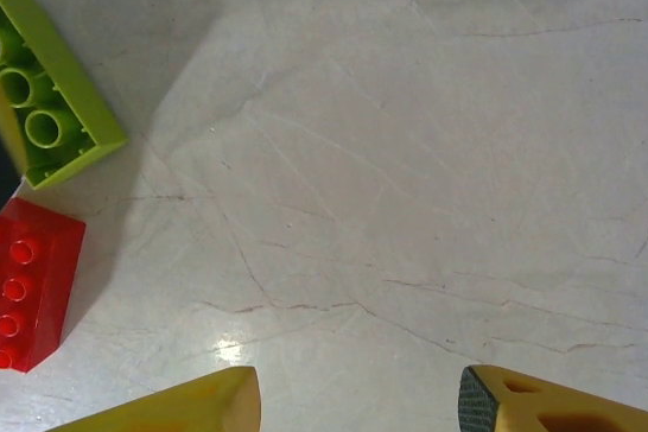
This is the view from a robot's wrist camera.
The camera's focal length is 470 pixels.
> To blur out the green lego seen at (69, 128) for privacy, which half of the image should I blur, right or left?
left
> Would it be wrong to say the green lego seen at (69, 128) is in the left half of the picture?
no
